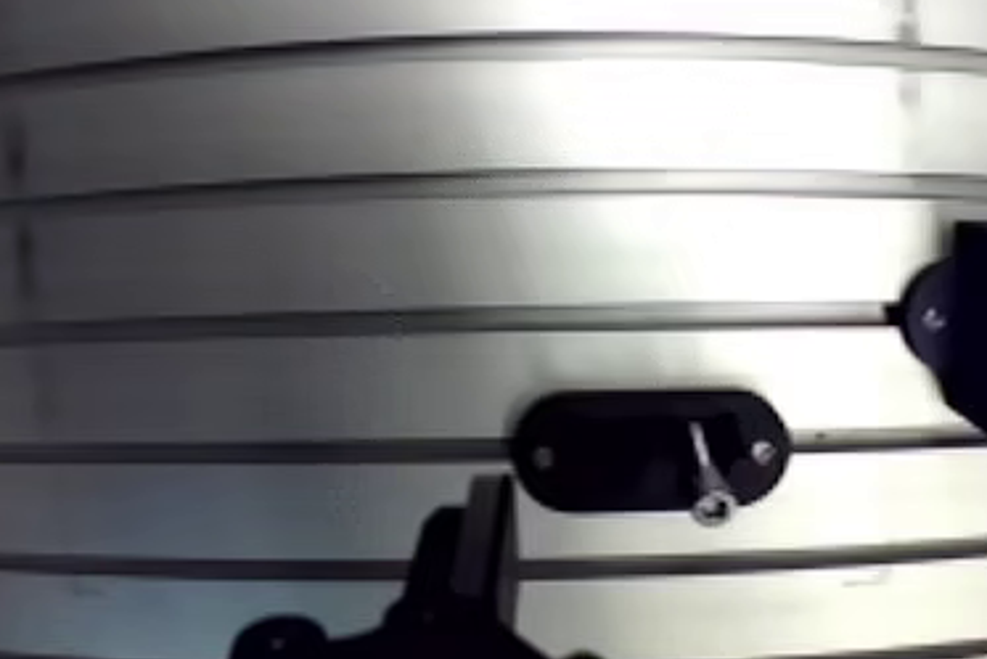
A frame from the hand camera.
* **the flat black oval holder len (cm):** 10.5
* **measured distance the silver bolt @ (705, 467) to the flat black oval holder @ (652, 453) (cm):** 2.0
* **lens-to-silver bolt distance (cm):** 36.3
* **the flat black oval holder width, estimated (cm):** 4.5
* **depth to the slotted aluminium table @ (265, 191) (cm):** 36.0
